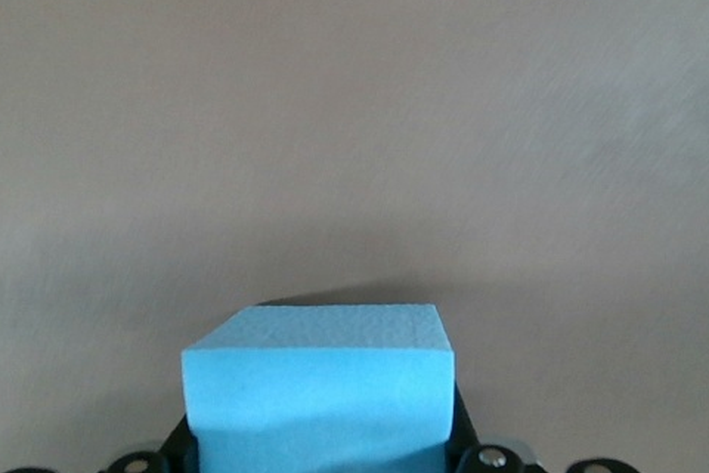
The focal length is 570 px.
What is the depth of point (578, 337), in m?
0.179
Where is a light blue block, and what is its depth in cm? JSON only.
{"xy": [321, 407], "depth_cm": 12.0}
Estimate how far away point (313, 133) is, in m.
0.184
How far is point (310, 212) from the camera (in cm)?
18.4
